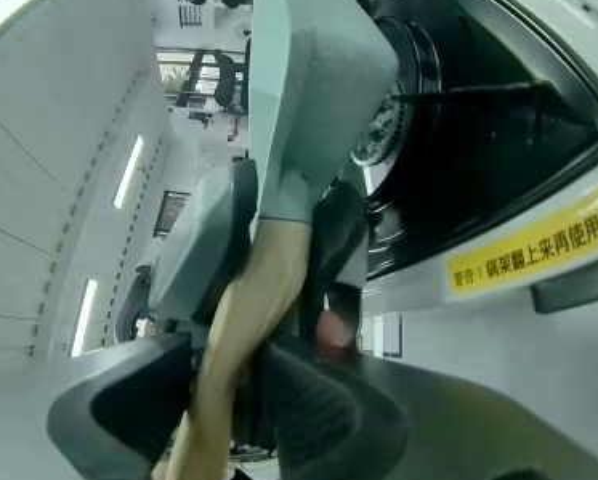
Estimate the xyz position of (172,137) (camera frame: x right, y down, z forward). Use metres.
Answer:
(-2.303, -1.954, 3.851)

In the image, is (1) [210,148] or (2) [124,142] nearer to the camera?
(2) [124,142]

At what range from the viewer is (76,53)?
1312 mm

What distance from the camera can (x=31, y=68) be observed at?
864 mm

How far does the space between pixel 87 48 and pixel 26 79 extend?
0.966 metres

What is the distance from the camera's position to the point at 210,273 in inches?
3.25

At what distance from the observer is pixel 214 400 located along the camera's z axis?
74mm

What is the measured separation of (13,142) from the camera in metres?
0.930

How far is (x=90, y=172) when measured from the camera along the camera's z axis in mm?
2109

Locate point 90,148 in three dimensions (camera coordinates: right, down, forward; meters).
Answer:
(-2.400, -1.086, 2.021)

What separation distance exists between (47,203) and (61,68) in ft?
4.473

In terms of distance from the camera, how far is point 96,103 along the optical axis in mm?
1917

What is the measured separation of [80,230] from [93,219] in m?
0.385

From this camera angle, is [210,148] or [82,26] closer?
[82,26]

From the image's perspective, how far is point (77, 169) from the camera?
6.103ft

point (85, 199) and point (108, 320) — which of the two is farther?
point (108, 320)

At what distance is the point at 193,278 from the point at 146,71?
4.292m

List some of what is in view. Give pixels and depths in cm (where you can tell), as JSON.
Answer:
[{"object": "handle", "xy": [228, 342], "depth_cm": 7.8}, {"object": "stove", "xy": [517, 182]}, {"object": "pan", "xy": [300, 85]}]
